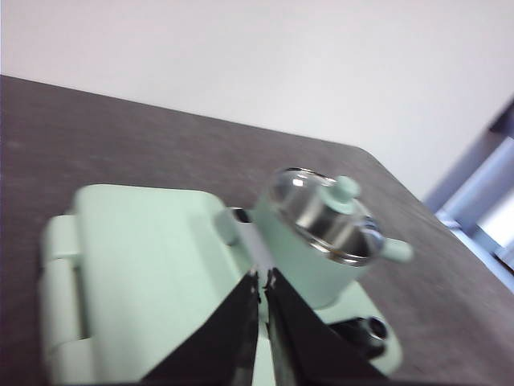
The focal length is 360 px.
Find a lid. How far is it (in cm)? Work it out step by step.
Location: (318, 205)
Edge pixels: (282, 169), (378, 252)
Apparent size = sqrt((378 - 282)^2 + (252 - 169)^2) = 127 px
Physical size: about 14.9 cm
Depth = focal length * physical size / apparent size = 360 * 14.9 / 127 = 42.2 cm
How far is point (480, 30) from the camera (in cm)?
104.9
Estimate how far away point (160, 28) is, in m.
0.66
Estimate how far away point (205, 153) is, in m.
0.70
